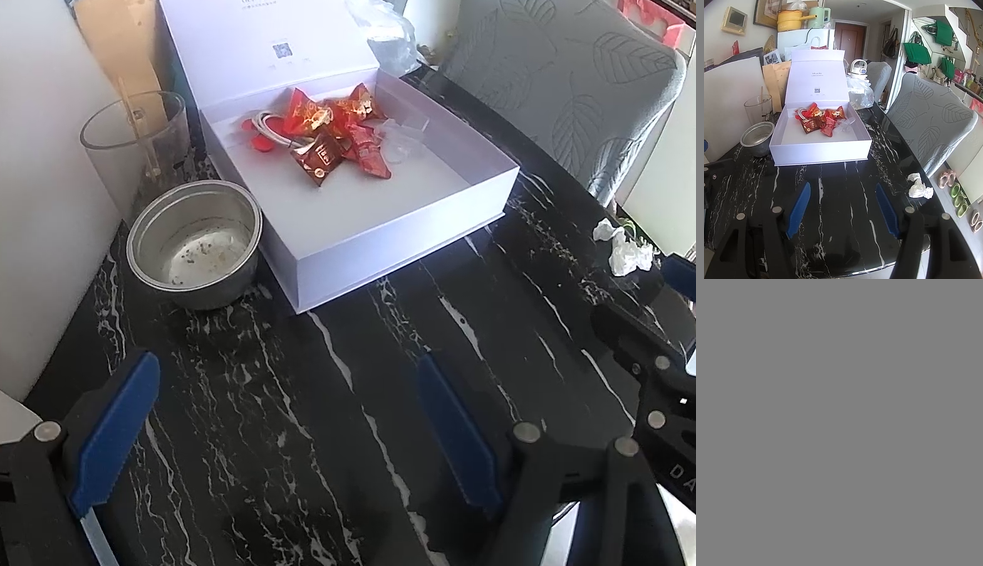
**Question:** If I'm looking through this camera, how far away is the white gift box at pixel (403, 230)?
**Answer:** 0.269 m

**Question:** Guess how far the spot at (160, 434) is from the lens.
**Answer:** 0.214 m

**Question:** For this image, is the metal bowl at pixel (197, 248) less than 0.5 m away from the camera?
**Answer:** yes

